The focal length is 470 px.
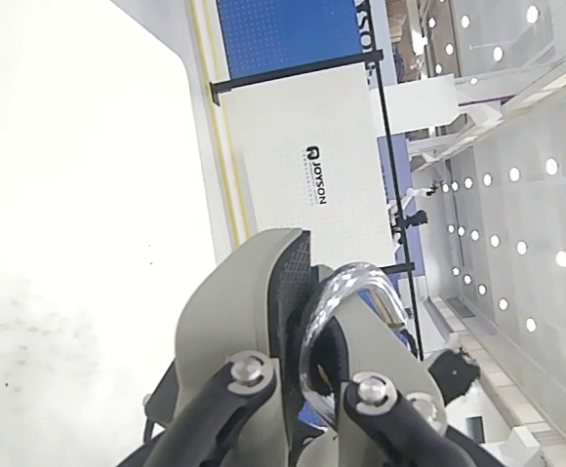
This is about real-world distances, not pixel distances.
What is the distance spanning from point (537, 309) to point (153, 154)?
7.401 m

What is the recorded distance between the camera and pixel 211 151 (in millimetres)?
2980

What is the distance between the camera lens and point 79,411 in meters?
0.357

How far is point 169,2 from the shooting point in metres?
2.592

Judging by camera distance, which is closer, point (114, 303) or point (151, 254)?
point (114, 303)

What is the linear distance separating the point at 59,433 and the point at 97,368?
6.6 cm

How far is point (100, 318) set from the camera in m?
0.406

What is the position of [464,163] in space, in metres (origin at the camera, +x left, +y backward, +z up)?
(-2.809, -7.147, 1.096)

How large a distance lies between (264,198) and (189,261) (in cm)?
254.6

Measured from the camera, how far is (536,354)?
6.757 m

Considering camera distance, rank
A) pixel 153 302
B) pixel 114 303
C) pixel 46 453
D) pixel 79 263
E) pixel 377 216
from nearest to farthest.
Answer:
1. pixel 46 453
2. pixel 79 263
3. pixel 114 303
4. pixel 153 302
5. pixel 377 216

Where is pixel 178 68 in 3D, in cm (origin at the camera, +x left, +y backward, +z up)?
(14.7, -68.5, 23.1)

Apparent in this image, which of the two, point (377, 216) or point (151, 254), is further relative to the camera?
point (377, 216)

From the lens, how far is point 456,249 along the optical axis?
7271 millimetres

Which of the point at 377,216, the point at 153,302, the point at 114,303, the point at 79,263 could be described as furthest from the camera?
the point at 377,216

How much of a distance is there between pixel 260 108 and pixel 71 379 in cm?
288.5

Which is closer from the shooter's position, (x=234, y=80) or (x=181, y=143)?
(x=181, y=143)

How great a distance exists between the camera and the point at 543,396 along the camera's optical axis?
634.9 centimetres

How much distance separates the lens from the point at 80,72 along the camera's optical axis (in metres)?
0.434

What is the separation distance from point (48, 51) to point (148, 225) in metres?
0.195

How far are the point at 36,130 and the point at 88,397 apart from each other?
20.9cm

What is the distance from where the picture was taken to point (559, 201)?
595.8 centimetres

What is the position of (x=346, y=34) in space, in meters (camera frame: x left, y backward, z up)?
(-0.397, -2.948, 1.227)
